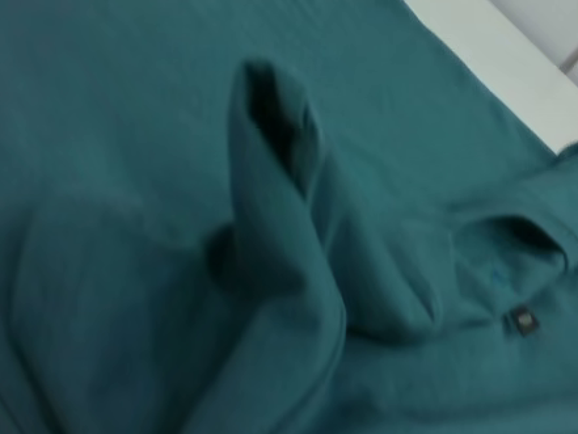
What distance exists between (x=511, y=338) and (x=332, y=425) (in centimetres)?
15.1

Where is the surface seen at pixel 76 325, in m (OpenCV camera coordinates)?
(-0.068, 0.035, 0.262)

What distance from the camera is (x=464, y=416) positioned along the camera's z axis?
340 mm

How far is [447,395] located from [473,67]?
416mm

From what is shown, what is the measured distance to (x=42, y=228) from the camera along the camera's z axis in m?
0.281

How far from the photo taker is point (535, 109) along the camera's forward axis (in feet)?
2.344

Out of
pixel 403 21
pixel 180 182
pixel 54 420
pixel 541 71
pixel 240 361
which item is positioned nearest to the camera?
pixel 54 420

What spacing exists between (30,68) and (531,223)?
29.8 cm

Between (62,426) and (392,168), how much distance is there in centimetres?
28.0

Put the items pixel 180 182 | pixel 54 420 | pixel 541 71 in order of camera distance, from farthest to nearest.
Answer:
1. pixel 541 71
2. pixel 180 182
3. pixel 54 420

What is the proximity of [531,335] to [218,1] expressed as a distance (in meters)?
0.269

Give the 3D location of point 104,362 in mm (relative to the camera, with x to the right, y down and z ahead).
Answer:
(-59, 47, 260)

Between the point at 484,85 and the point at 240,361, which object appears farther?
the point at 484,85

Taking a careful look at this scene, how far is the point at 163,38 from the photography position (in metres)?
0.424

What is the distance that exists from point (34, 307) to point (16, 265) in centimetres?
1.8

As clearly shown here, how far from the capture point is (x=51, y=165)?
30.7cm

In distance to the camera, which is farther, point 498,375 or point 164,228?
point 498,375

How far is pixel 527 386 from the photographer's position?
0.388 m

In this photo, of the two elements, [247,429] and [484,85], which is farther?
[484,85]

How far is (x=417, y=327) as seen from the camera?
0.349 metres

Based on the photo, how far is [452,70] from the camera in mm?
640

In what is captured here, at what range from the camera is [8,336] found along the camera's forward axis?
0.251 m

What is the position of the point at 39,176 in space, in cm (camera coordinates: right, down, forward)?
(-9.2, -1.5, 29.9)
